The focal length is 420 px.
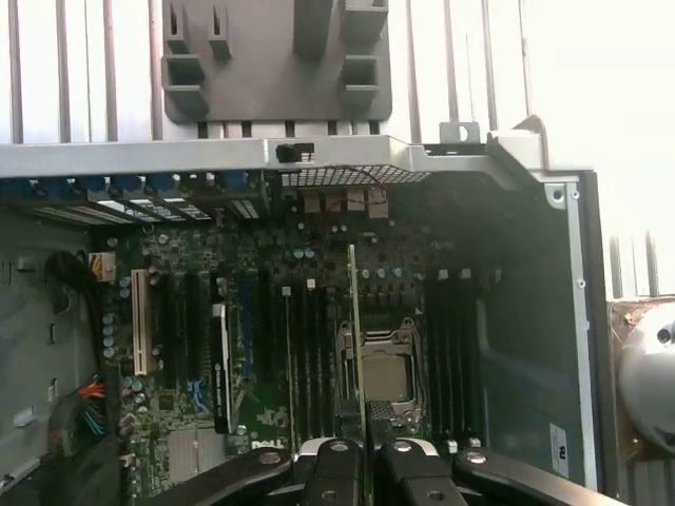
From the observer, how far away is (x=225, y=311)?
291 mm

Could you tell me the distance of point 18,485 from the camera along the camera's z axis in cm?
23.9

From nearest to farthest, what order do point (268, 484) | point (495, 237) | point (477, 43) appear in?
point (268, 484), point (495, 237), point (477, 43)

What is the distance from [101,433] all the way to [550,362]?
12.98 inches

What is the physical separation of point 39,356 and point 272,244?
18.5cm

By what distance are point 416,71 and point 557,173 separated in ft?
0.723

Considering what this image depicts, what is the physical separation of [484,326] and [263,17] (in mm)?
347

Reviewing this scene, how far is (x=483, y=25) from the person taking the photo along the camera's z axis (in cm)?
41.0

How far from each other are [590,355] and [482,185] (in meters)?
0.123

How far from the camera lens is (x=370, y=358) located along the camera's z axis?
36.0cm

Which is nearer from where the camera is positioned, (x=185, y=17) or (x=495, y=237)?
(x=495, y=237)

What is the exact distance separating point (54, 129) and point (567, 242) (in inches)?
16.40

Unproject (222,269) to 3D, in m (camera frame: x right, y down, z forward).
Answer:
(-0.097, 0.009, 0.359)

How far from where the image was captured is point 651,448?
36.9 centimetres

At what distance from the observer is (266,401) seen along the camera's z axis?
357 mm

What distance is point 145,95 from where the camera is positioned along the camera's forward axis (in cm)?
37.5

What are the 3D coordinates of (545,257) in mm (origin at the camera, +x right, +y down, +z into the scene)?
(135, -1, 267)

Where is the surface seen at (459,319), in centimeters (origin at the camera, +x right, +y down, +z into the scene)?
(11.1, 5.5, 37.5)

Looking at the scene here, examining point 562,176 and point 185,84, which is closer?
point 562,176

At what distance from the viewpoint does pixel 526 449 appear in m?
0.306

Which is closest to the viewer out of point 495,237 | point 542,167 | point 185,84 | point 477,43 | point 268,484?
point 268,484

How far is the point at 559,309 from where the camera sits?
25.3cm
